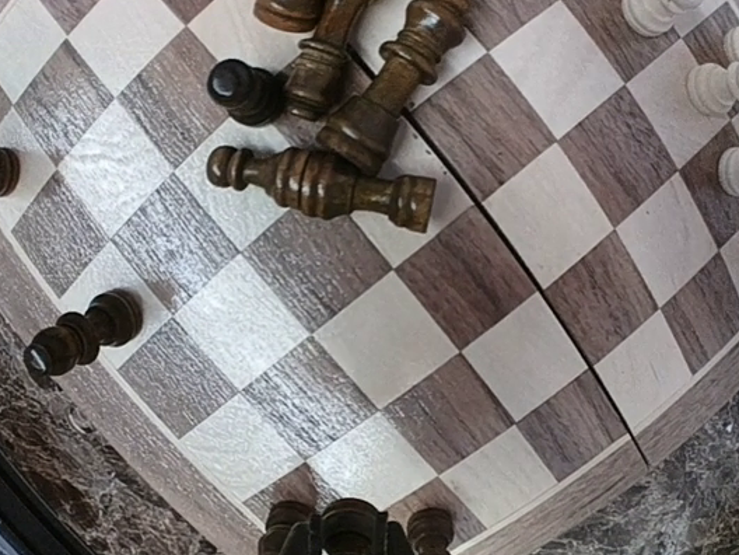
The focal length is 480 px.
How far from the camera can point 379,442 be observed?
5.54 inches

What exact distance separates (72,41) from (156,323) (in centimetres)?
9.4

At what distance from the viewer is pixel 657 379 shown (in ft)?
0.446

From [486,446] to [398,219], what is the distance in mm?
77

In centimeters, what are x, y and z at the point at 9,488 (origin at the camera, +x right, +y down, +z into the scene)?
(-18.3, 10.6, 17.9)

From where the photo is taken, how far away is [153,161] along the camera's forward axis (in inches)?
4.95

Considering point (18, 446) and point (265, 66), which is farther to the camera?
point (18, 446)

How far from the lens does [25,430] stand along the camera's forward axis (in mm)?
172

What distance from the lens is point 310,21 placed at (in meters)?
0.107

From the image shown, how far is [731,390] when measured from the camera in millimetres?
137

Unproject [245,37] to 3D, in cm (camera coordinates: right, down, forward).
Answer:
(-3.3, -6.7, 11.9)

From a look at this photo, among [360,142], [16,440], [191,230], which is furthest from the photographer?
[16,440]

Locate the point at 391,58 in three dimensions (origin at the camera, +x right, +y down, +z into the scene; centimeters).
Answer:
(0.6, -5.3, 10.9)

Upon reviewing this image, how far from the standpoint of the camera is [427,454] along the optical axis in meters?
0.141

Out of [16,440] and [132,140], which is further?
[16,440]

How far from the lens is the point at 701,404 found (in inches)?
5.42

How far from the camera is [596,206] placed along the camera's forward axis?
4.97 inches

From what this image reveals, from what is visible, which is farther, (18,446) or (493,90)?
(18,446)

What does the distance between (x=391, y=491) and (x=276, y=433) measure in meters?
0.042

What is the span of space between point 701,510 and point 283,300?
0.720 ft

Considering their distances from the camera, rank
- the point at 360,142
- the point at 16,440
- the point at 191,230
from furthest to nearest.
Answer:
the point at 16,440 > the point at 191,230 > the point at 360,142

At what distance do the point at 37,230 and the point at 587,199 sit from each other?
17.0 cm

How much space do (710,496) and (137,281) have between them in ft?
0.854
